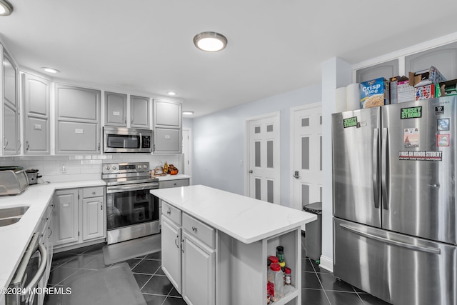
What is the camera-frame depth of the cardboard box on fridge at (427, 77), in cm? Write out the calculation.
Edge pixels: (409, 84), (443, 76)
True size across the line of sight ≈ 29.3 cm
Size in the image = √((443 − 409)² + (84 − 76)²) = 35 px
Focal length ≈ 220 px
Distance from the camera = focal length × true size ÷ size in the image = 220 × 29.3 ÷ 35 = 184.2 cm
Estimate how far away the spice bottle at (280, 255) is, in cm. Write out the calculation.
Edge pixels: (279, 245), (280, 262)
True size across the line of sight ≈ 11.8 cm
Size in the image = √((280 − 279)² + (262 − 245)²) = 17 px
Distance from the camera = focal length × true size ÷ size in the image = 220 × 11.8 ÷ 17 = 152.7 cm
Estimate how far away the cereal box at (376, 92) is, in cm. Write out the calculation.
Edge pixels: (374, 78), (374, 106)
True size across the line of sight ≈ 26.3 cm
Size in the image = 106 − 78 = 28 px
Distance from the camera = focal length × true size ÷ size in the image = 220 × 26.3 ÷ 28 = 206.6 cm
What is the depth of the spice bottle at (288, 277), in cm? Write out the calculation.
Edge pixels: (287, 267), (287, 285)
True size across the line of sight ≈ 12.8 cm
Size in the image = 285 − 267 = 18 px
Distance from the camera = focal length × true size ÷ size in the image = 220 × 12.8 ÷ 18 = 156.4 cm
